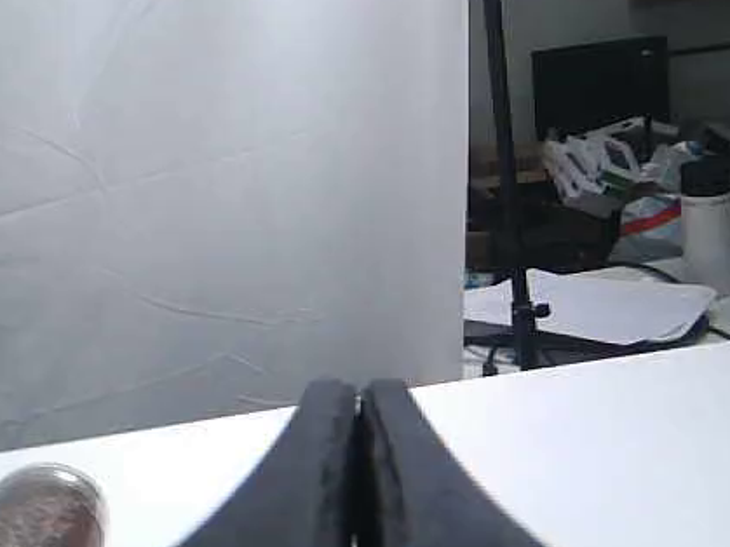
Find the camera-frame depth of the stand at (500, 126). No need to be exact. The stand at (500, 126) is at a depth of 102 centimetres.
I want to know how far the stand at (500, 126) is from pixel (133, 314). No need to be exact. The Euclidean distance from the stand at (500, 126) to pixel (133, 314) measures 50 centimetres.
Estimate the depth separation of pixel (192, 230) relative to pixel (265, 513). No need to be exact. Pixel (192, 230) is more remote from the camera than pixel (265, 513) by 96 centimetres.
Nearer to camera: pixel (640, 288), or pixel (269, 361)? Comparing pixel (640, 288) with pixel (269, 361), the nearer to the camera is pixel (269, 361).
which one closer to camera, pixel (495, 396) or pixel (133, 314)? Comparing pixel (495, 396) with pixel (133, 314), the nearer to the camera is pixel (495, 396).
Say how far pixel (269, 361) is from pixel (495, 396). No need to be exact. From pixel (269, 361) to pixel (495, 396) it is 46 centimetres.
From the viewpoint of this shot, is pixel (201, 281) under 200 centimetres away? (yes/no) yes
